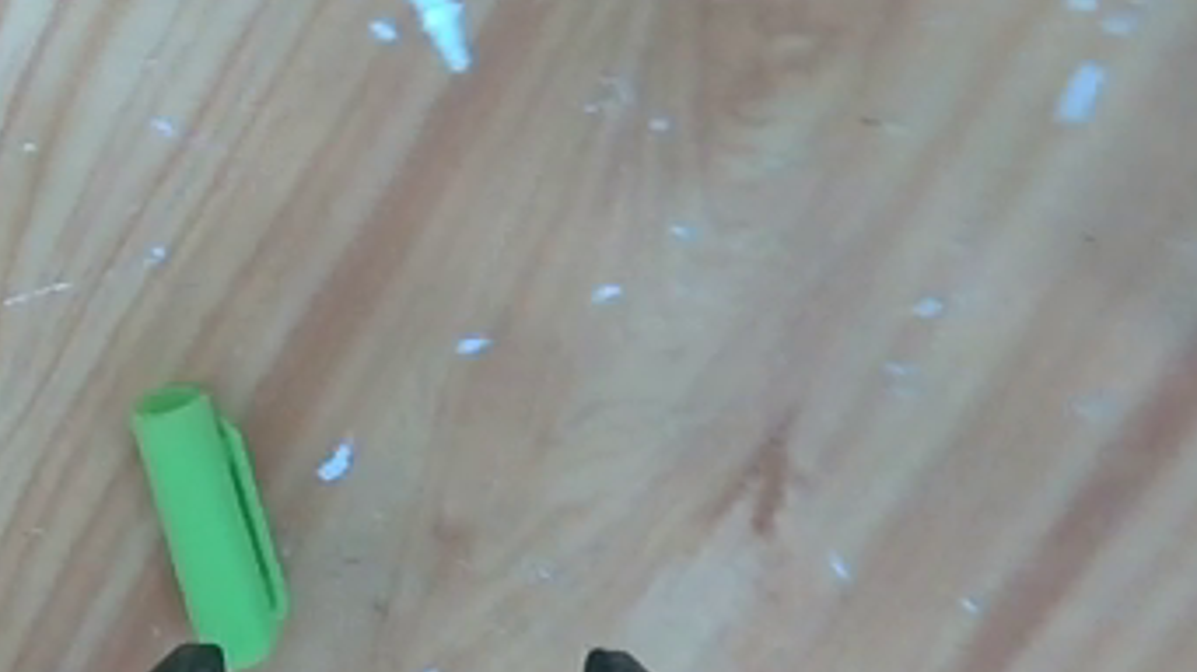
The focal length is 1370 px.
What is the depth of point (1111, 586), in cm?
24.8
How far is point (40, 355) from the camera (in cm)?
18.4
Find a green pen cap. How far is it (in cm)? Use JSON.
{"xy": [194, 453], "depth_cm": 18.5}
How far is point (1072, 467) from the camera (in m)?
0.234
